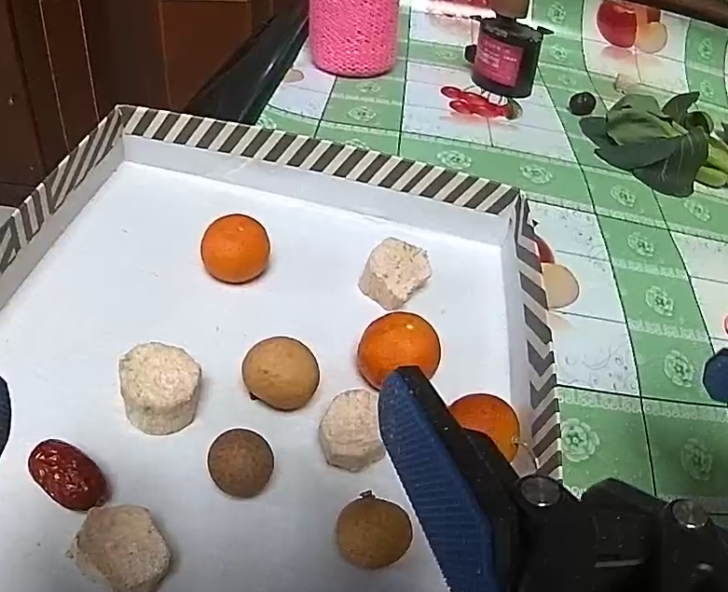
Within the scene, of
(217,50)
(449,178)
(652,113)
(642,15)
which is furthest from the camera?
(217,50)

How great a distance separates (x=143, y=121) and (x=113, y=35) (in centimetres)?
120.5

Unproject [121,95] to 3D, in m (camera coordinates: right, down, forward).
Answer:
(-0.626, -0.530, 1.348)

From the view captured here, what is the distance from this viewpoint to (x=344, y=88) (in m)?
0.444

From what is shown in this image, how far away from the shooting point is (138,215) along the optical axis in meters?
0.268

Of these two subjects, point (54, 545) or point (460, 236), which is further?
point (460, 236)

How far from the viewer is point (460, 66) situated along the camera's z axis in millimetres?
505

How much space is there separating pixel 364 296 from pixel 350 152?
0.248 feet

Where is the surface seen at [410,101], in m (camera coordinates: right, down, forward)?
(0.042, -0.150, 0.435)

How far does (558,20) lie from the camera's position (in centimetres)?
55.0

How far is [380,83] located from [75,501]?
0.400 metres

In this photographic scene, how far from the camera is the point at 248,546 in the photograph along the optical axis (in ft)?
0.565

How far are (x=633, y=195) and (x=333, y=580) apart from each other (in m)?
0.324

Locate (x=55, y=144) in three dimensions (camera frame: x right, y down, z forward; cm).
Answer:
(-80.5, -39.6, 131.8)

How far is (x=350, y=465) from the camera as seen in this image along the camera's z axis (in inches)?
7.66

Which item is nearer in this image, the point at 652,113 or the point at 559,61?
the point at 652,113

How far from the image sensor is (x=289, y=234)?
284 millimetres

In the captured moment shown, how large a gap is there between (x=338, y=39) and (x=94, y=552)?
40.9 cm

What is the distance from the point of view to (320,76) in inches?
17.81

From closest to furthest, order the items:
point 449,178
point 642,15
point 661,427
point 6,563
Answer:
1. point 6,563
2. point 661,427
3. point 449,178
4. point 642,15

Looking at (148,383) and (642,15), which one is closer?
(148,383)

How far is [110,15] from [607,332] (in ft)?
4.467

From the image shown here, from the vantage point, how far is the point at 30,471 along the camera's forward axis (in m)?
0.158
